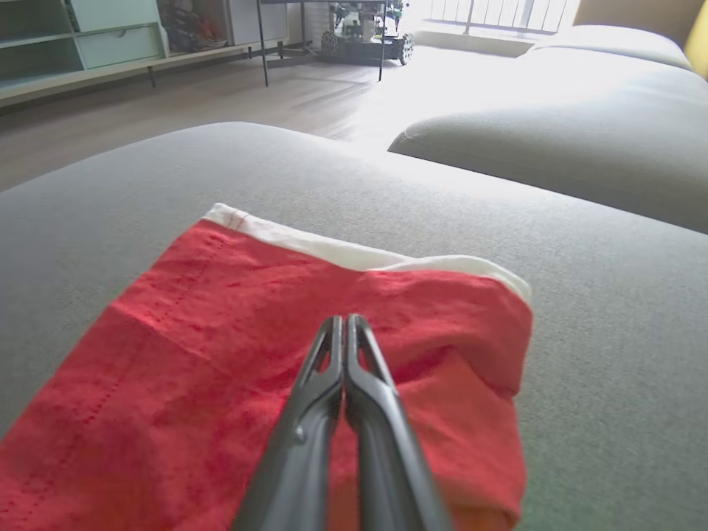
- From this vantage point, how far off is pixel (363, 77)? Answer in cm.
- It's 205 cm away.
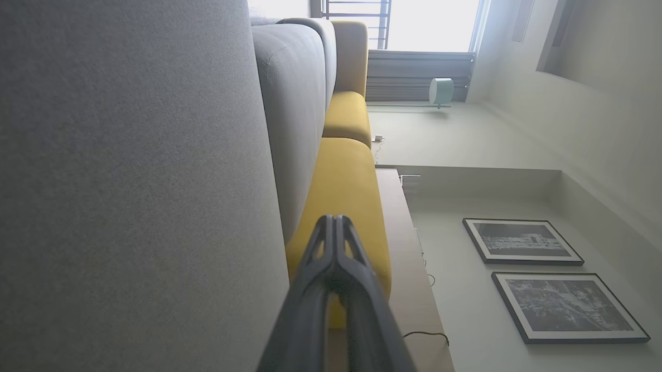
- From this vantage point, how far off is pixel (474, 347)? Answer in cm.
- It's 109 cm away.
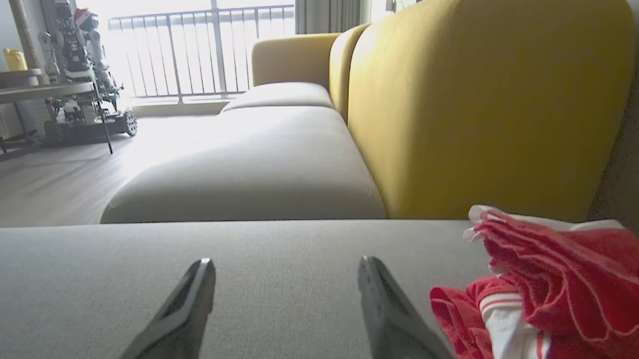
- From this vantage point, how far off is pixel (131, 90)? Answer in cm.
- It's 309 cm away.
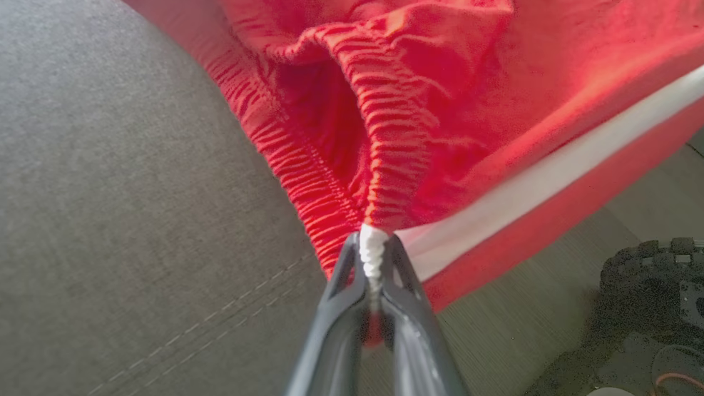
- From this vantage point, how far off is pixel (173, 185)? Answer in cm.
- It's 13 cm away.
